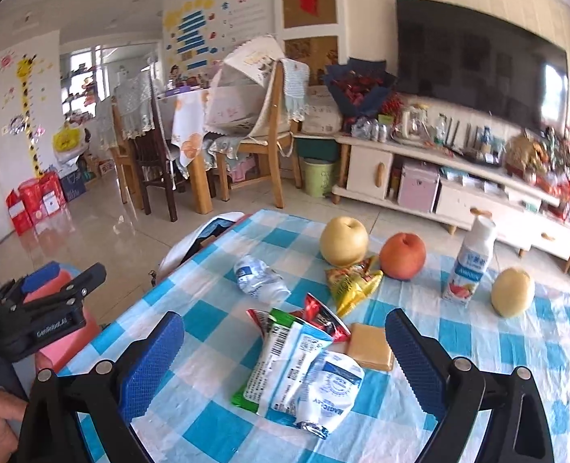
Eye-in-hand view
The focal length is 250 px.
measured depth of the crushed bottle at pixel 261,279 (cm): 35.5
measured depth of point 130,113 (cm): 109.7
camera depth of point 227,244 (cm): 46.3
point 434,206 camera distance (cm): 123.9
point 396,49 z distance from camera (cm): 113.8
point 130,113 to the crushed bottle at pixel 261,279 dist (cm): 134.3
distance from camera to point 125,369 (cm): 6.0
